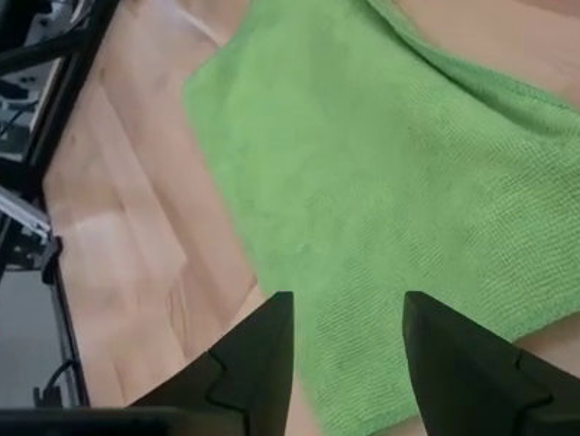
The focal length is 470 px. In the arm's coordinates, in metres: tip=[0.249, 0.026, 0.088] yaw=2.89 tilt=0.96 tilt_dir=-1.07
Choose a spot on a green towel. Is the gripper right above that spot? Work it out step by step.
Green towel: pixel (412, 174)
Going straight down, the gripper lands at: (516, 331)
Offset right in the picture ≈ -0.046 m
Offset up in the picture ≈ 0.080 m
Picture right, in the arm's axes = (cos(yaw), sin(yaw)) = (cos(2.89), sin(2.89)) = (-0.969, 0.249)
Picture up, in the arm's axes = (-sin(yaw), cos(yaw)) = (-0.249, -0.969)
Move = offset right × picture right + offset up × picture up = -0.046 × (-0.969, 0.249) + 0.080 × (-0.249, -0.969) = (0.025, -0.089) m
Target = tip + move = (0.249, 0.026) + (0.025, -0.089) = (0.274, -0.063) m
Length of the move = √(0.025² + (-0.089)²) = 0.092 m
Lined up (within 0.02 m)? 0.092 ≥ 0.02, so no
